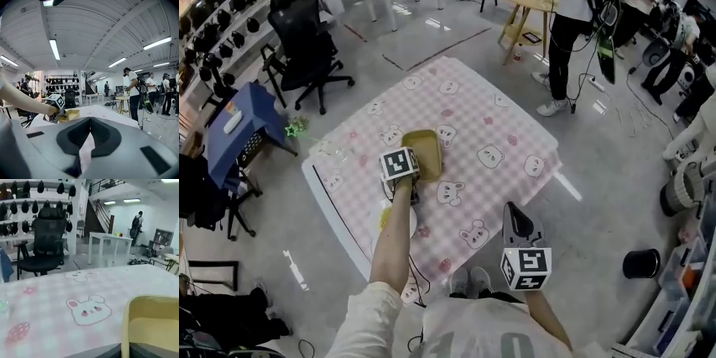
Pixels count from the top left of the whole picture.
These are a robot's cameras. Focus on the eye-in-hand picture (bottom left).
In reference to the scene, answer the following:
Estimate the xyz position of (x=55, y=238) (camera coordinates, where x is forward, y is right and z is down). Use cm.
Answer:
(178.1, -53.1, -47.0)

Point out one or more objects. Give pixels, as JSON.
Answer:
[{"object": "container", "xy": [175, 332]}]

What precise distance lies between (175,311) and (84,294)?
20.1 cm

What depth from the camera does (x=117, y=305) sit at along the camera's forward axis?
0.733 ft

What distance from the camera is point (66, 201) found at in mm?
2679

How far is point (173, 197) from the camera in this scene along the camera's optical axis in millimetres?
3459

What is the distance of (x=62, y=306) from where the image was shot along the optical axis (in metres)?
0.221

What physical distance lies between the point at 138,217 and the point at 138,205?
1.153 metres

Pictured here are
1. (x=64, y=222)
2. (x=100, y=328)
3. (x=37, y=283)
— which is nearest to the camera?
(x=100, y=328)

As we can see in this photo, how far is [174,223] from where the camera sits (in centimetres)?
360.7

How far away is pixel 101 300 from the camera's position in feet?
0.782

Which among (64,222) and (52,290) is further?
(64,222)

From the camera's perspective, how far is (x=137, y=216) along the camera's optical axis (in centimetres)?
440.4

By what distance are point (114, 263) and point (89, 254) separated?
2.506 ft

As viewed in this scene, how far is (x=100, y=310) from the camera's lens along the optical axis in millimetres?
210

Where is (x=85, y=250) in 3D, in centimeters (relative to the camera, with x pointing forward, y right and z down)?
(424.9, -16.9, -67.1)

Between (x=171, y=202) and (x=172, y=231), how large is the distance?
132.7 centimetres

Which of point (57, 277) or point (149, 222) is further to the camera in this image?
point (149, 222)
